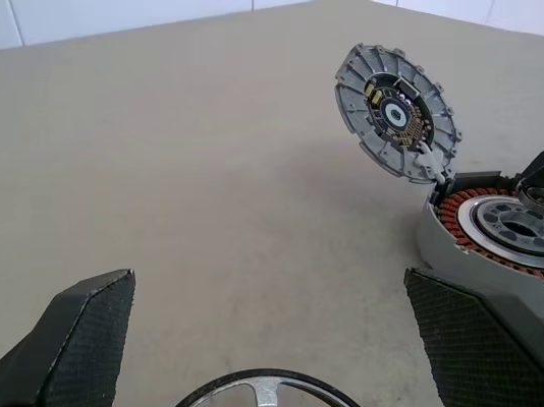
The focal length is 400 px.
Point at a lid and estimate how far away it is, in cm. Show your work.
Pixel: (393, 107)
Edges: (345, 61), (452, 168)
Size in pixels = √((452 - 345)² + (168 - 61)²) = 151 px
Actual size ≈ 8.6 cm
Distance from the camera = focal length · actual size / size in pixels = 400 · 8.6 / 151 = 22.8 cm
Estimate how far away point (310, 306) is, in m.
0.208
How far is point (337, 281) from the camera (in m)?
0.221
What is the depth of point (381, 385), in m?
0.174
